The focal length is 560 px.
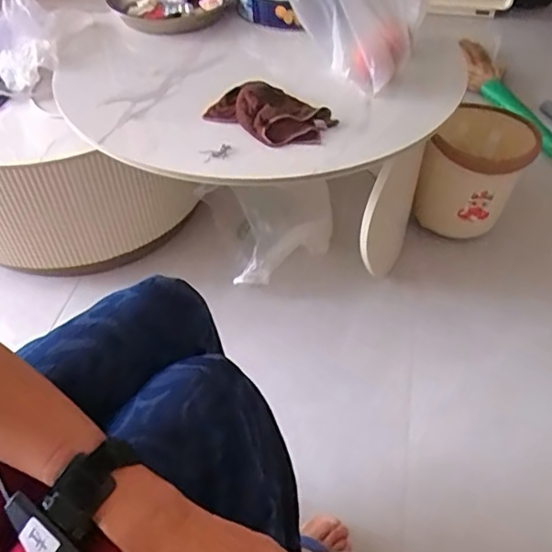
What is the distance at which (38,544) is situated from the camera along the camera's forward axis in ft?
1.271

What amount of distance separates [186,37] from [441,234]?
721 mm

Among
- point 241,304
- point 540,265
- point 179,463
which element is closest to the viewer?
point 179,463

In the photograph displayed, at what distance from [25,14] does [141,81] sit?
290 millimetres

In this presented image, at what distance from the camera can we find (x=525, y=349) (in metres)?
1.203

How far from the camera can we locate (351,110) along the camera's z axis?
3.329 ft

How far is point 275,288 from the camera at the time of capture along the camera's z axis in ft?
4.084

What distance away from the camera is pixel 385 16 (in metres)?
0.988

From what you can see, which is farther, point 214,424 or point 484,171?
point 484,171

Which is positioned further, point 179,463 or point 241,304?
point 241,304

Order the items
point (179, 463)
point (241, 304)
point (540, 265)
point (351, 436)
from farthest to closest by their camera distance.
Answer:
1. point (540, 265)
2. point (241, 304)
3. point (351, 436)
4. point (179, 463)

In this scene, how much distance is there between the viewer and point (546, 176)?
57.34 inches

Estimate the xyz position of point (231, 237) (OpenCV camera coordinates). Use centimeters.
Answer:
(-11.1, -9.5, 139.2)

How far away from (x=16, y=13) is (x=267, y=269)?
71.9cm

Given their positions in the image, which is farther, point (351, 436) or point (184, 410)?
point (351, 436)

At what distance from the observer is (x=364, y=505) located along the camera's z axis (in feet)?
3.302

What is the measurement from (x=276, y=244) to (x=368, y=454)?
48.1cm

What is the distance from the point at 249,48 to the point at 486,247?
2.456 feet

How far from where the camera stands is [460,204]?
4.081 ft

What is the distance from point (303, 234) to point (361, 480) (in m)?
0.536

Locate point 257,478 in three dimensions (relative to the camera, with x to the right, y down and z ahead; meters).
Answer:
(-0.017, 0.182, 0.504)

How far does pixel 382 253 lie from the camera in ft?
4.409

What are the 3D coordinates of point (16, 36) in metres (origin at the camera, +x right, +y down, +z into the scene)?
(-0.505, -0.467, 1.089)
